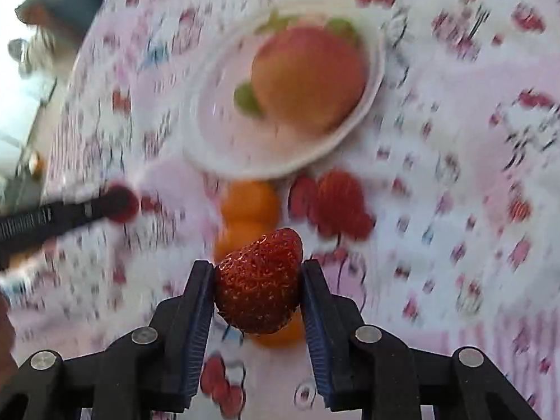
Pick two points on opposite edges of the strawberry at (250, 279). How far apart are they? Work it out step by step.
Real size ≈ 2.7 cm
Edge pixels: (217, 279), (296, 281)
Apparent size = √((296 − 217)² + (281 − 279)²) = 79 px
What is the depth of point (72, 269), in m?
0.335
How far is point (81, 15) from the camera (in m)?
0.558
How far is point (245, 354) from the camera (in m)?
0.208
